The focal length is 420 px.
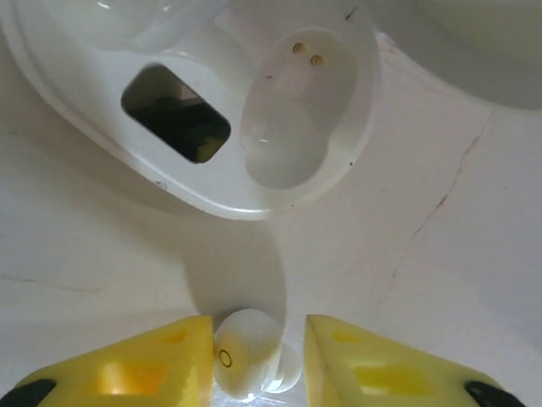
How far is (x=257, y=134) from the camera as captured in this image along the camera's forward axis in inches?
2.54

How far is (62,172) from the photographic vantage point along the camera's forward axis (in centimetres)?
7.3

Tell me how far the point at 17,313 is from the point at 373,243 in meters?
0.082

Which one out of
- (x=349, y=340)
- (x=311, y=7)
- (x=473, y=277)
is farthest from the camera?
(x=473, y=277)

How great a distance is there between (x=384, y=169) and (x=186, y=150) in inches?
2.14

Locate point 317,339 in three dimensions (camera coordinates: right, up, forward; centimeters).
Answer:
(0.9, -2.5, 8.0)

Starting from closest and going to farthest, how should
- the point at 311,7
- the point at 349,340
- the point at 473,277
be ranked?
the point at 311,7, the point at 349,340, the point at 473,277

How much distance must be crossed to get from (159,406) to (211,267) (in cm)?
3.8

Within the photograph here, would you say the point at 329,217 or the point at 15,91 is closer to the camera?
the point at 15,91

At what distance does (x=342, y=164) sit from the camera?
0.236ft

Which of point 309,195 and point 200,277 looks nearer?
point 309,195

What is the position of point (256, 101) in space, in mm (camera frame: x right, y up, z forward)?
(-2, 16, 66)

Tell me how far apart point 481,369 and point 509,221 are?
6.3cm

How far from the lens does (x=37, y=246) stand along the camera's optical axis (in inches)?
3.06

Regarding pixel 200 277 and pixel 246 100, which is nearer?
pixel 246 100

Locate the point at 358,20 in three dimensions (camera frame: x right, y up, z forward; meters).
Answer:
(0.013, 0.028, 0.063)

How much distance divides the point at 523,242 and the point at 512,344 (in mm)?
47

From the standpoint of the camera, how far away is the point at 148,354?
0.239 ft

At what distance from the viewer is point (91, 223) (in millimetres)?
79

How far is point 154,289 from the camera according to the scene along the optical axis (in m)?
0.091

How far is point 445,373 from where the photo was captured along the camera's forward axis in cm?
6.8

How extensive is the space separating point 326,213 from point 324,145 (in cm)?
3.2

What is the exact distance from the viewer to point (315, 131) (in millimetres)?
67
